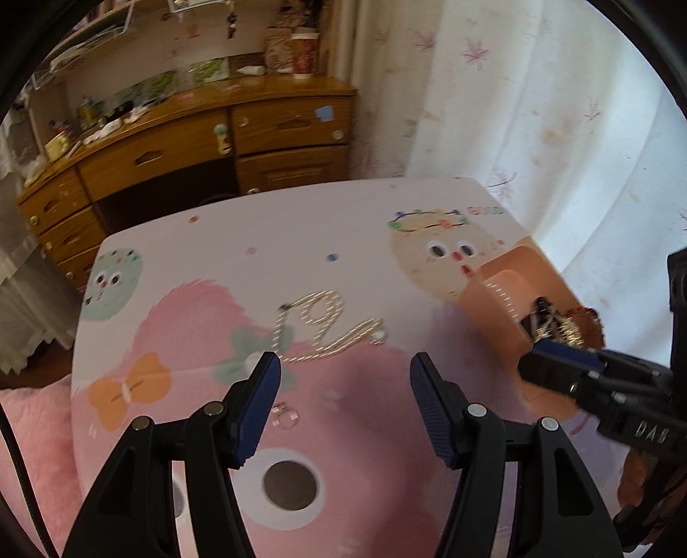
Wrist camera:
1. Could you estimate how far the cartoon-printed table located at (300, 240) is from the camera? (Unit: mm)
295 mm.
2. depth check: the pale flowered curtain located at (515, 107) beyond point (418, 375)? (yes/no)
Yes.
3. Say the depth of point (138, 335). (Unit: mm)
206 mm.
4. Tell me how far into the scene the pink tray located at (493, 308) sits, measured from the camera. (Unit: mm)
218 mm.
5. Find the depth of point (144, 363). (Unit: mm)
191 mm.
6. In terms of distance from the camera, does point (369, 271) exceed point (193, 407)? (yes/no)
Yes.
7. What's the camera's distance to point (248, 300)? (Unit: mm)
243 mm.
